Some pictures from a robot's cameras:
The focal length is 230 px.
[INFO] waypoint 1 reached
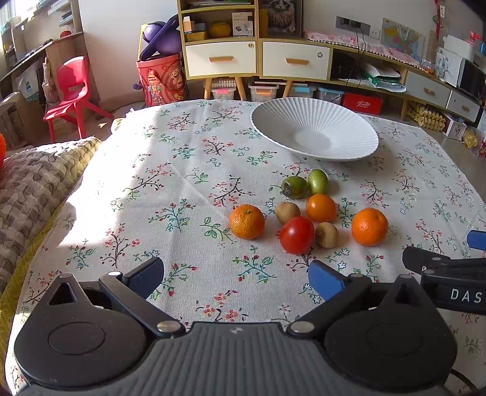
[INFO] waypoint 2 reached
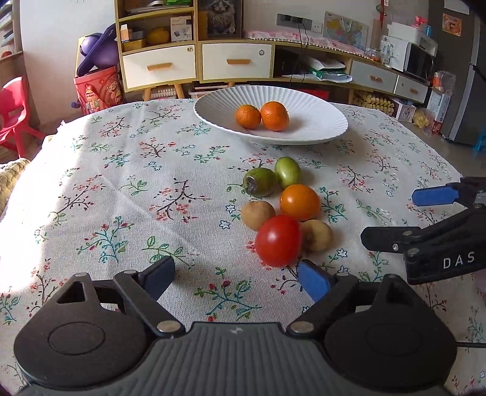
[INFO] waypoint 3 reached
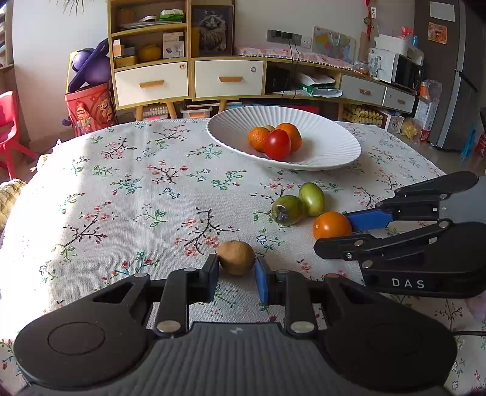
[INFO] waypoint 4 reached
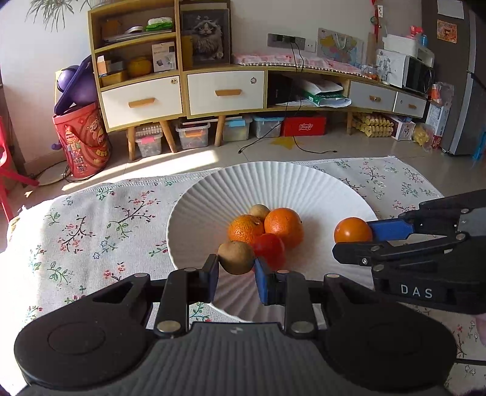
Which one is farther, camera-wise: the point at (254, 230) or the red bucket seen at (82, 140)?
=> The red bucket seen at (82, 140) is the farther one.
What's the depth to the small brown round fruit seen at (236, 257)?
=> The depth is 14.6 cm.
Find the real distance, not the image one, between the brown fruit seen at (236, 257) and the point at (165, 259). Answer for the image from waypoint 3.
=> It comes to 5.9 cm.
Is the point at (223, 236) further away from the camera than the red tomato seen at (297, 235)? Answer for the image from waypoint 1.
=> yes
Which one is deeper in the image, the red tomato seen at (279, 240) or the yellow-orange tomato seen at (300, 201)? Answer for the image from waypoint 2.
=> The yellow-orange tomato is deeper.
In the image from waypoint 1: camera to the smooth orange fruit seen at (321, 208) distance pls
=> Looks like 23.2 cm.
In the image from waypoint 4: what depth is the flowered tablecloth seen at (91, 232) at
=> Estimated at 23.8 cm.
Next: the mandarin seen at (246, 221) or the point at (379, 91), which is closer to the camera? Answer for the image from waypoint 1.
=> The mandarin seen at (246, 221) is the nearer one.
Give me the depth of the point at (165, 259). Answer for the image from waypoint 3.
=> Looks like 16.8 cm.
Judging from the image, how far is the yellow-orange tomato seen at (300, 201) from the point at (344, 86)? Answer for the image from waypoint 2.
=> Straight line: 136.1 cm.
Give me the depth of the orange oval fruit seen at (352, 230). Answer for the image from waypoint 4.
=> It's roughly 16.4 cm from the lens.
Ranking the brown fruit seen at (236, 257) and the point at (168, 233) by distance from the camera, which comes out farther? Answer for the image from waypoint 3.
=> Looks like the point at (168, 233).
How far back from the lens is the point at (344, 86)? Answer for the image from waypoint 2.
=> Roughly 113.9 cm.
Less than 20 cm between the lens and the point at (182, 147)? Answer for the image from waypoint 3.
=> no
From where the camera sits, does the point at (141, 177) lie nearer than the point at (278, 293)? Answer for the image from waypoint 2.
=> no
